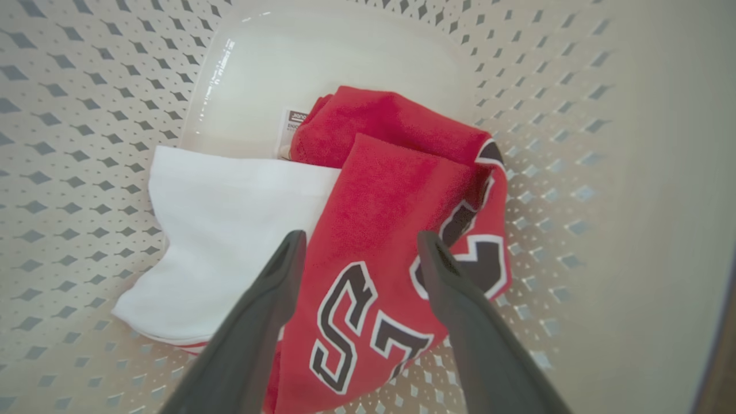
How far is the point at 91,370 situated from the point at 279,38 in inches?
8.88

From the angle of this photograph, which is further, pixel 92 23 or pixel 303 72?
pixel 303 72

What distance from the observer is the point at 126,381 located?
15.2cm

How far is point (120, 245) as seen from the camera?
16.0 cm

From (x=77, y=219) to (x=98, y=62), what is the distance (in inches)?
3.15

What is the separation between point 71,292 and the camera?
0.13 meters

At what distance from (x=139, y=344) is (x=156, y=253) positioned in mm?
57

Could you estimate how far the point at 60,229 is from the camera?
0.414 ft

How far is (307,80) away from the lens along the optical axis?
0.677 ft

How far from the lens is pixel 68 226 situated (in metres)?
0.13

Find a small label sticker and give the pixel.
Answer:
(294, 123)

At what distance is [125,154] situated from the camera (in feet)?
0.51

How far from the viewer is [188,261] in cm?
17.5

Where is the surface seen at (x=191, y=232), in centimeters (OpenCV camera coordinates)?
(-10.9, 2.1, 17.0)

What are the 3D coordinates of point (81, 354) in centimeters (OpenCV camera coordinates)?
(-15.3, 8.4, 13.7)

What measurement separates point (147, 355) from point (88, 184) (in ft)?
0.37

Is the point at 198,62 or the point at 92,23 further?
the point at 198,62

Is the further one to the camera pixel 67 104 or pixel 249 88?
pixel 249 88
